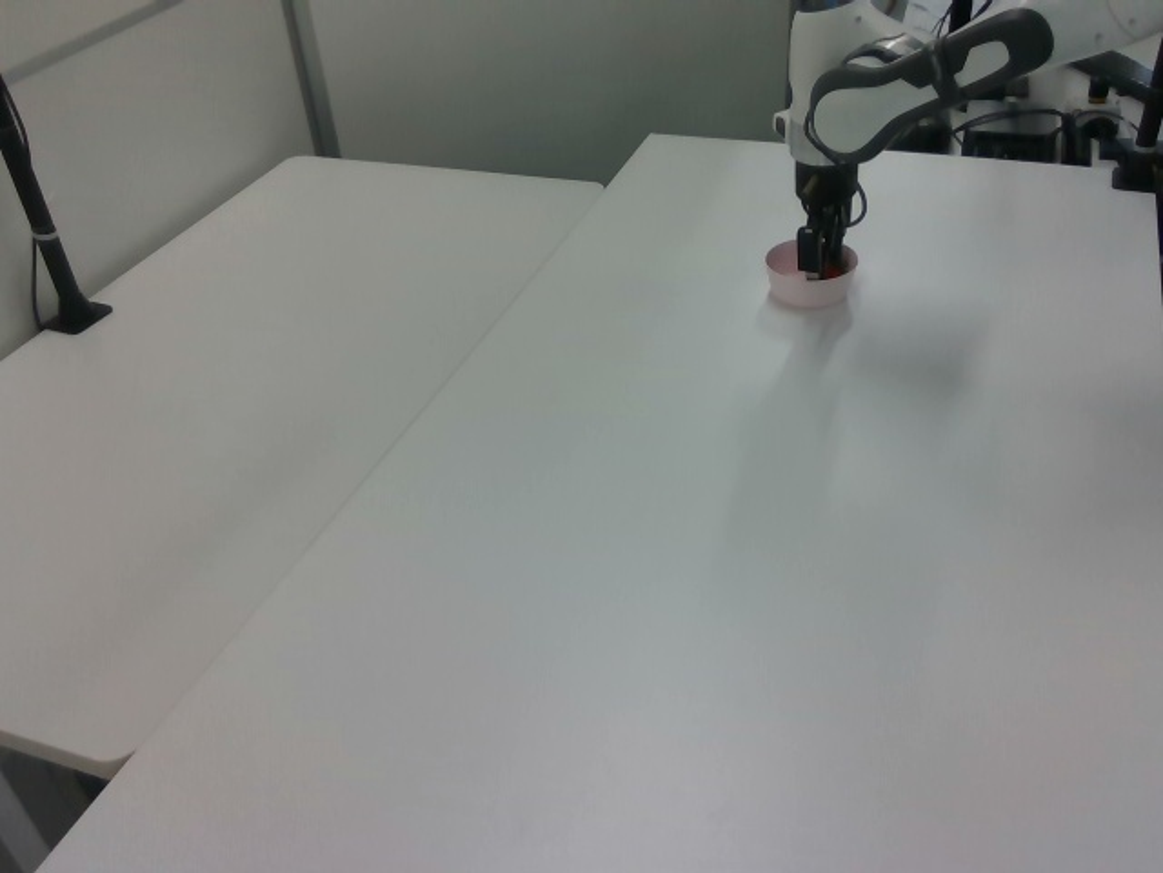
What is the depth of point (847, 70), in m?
1.129
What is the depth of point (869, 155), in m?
1.155
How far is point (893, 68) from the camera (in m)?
1.090
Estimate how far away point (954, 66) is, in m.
1.050
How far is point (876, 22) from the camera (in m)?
1.184
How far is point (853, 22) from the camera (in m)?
1.187
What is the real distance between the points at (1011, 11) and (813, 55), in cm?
24.8
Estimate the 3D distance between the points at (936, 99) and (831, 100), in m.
0.107
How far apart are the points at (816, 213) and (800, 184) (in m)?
0.040
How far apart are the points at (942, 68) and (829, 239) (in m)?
0.323
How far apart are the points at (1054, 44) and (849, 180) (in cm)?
33.1
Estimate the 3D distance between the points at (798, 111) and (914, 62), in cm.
21.2
